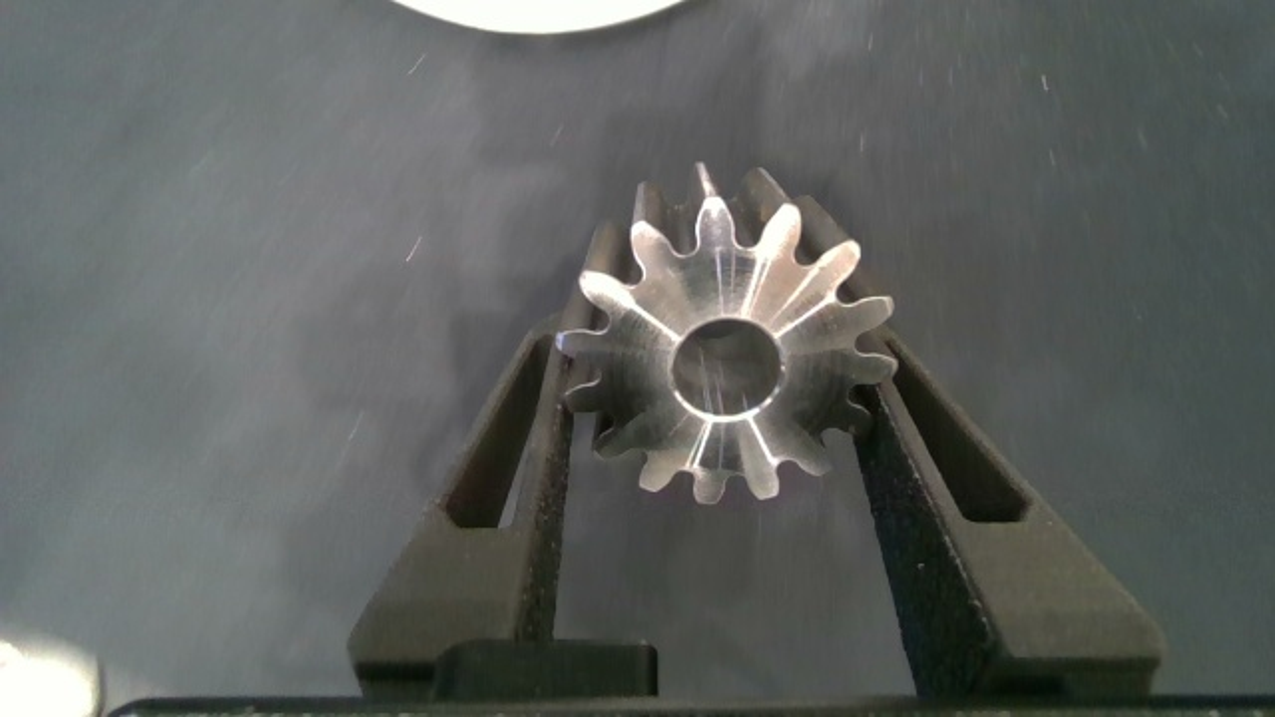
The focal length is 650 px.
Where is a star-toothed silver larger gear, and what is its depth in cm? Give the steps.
Pixel: (724, 359)
Endpoints: (639, 482), (800, 224)
Size in the image = √((800 - 639)² + (482 - 224)²) = 304 px
Physical size ≈ 4.6 cm
Depth = focal length × physical size / size in the image = 650 × 4.6 / 304 = 9.8 cm
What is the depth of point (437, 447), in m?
0.172
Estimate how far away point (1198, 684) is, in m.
0.200
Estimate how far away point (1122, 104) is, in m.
0.136
